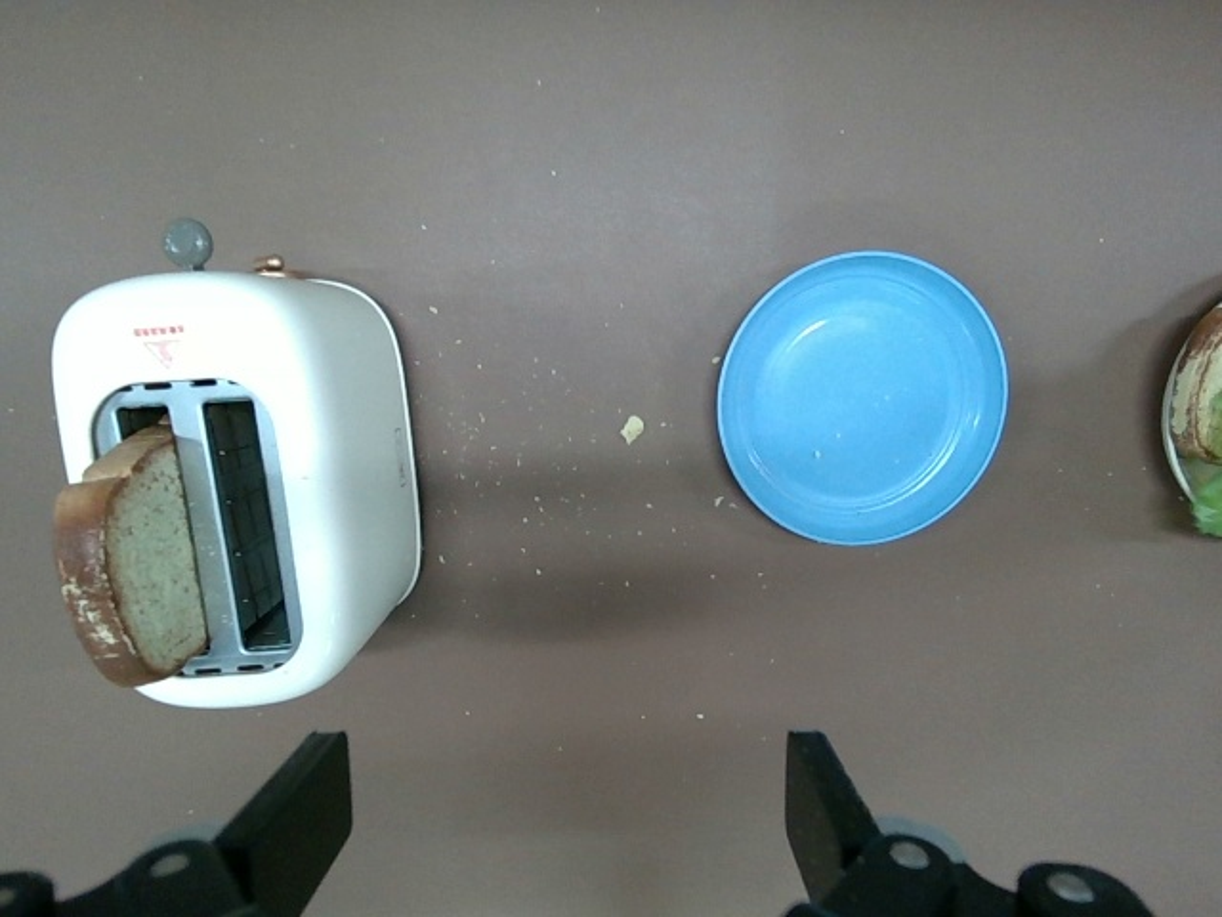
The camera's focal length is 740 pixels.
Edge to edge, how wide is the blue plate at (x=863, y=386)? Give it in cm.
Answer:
19.8 cm.
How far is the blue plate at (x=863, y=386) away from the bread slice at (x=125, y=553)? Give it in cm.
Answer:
44.0 cm.
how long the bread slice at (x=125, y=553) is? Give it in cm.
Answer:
10.2 cm.
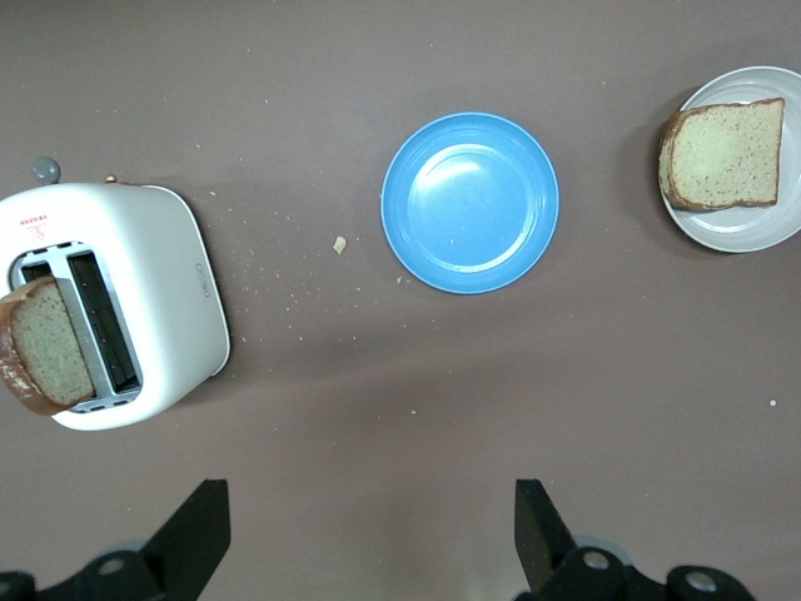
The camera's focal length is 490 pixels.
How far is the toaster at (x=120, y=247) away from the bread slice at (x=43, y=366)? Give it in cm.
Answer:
11.3 cm.
